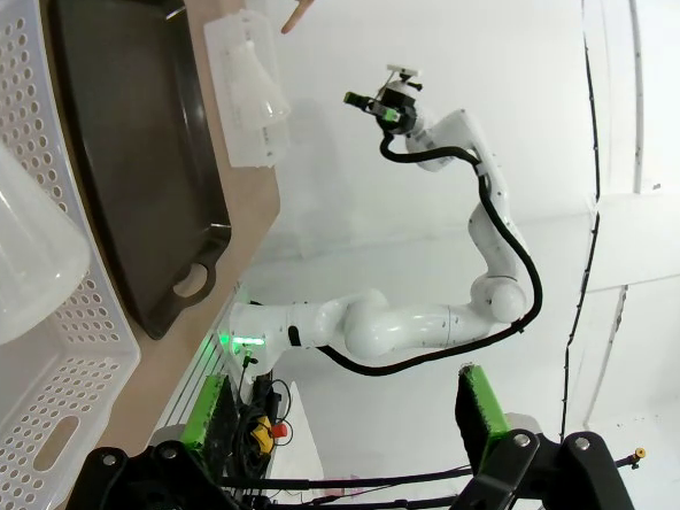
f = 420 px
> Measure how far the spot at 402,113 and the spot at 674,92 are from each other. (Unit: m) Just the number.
1.47
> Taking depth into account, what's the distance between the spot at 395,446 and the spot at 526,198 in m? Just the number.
1.58
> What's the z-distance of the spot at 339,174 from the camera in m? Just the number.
1.67
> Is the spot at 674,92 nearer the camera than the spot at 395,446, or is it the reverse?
spot at 674,92
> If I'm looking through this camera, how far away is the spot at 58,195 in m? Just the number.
0.24
